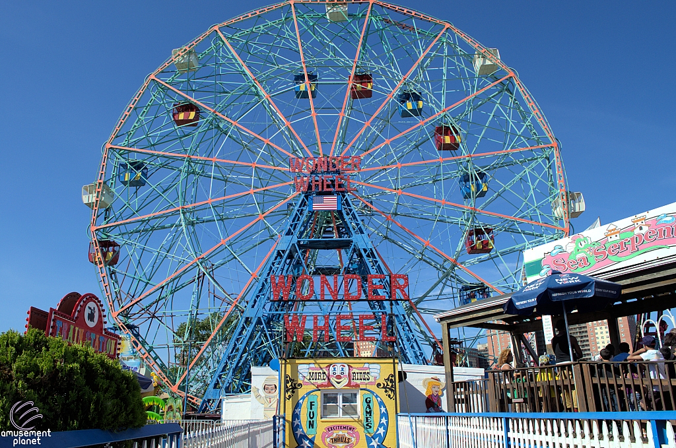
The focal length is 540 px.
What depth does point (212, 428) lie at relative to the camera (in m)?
6.90

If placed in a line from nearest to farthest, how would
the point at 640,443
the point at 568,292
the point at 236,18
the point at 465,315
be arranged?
the point at 640,443 → the point at 568,292 → the point at 465,315 → the point at 236,18

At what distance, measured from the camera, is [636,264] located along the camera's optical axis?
25.5 ft

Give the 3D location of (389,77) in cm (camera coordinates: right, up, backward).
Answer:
(246, 695, -2555)

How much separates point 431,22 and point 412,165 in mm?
8166

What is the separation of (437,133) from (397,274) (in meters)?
7.67

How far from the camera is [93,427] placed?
14.5ft

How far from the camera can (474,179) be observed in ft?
80.1

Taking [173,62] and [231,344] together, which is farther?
[173,62]

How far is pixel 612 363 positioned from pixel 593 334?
39.0 metres

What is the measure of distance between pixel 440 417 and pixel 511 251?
1838 cm

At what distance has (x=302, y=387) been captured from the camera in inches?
538

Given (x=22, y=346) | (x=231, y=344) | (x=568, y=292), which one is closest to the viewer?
(x=22, y=346)

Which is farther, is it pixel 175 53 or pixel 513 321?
pixel 175 53

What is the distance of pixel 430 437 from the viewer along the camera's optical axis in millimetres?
8797

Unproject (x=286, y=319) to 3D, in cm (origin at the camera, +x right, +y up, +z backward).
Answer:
(-188, -352, -1980)

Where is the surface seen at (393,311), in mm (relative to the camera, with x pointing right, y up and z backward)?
(2251, -3543, -21734)

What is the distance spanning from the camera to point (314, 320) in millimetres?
20375

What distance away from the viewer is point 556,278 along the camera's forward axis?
7629 mm

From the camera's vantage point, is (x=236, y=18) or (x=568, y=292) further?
(x=236, y=18)

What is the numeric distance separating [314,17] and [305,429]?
67.8ft

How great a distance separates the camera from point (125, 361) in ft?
92.1

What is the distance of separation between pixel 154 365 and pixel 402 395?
39.4ft
